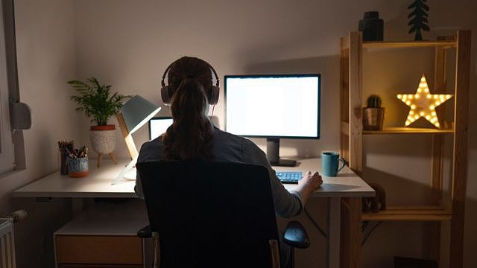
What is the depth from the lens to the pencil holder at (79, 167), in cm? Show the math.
Edge pixels: (67, 167), (88, 167)
Actual span across the view ≈ 10.6 cm
Span in pixels = 88 − 67 = 21 px
Focal length ≈ 430 px
Distance from the camera = focal length × actual span ÷ span in pixels = 430 × 10.6 ÷ 21 = 217.0 cm
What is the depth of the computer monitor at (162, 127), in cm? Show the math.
Edge pixels: (148, 123), (172, 123)
Actual span across the view ≈ 13.6 cm
Span in pixels = 172 − 148 = 24 px
Distance from the camera = focal length × actual span ÷ span in pixels = 430 × 13.6 ÷ 24 = 243.7 cm
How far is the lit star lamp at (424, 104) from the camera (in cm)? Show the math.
Edge pixels: (396, 96), (453, 96)
Actual span across the view ≈ 29.9 cm
Span in pixels = 453 − 396 = 57 px
Distance from the camera = focal length × actual span ÷ span in pixels = 430 × 29.9 ÷ 57 = 225.6 cm
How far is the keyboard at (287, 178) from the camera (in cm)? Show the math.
Edge pixels: (275, 175), (302, 175)
Actual span across the view ≈ 12.3 cm
Span in pixels = 302 − 275 = 27 px
Distance from the camera = focal length × actual span ÷ span in pixels = 430 × 12.3 ÷ 27 = 195.9 cm
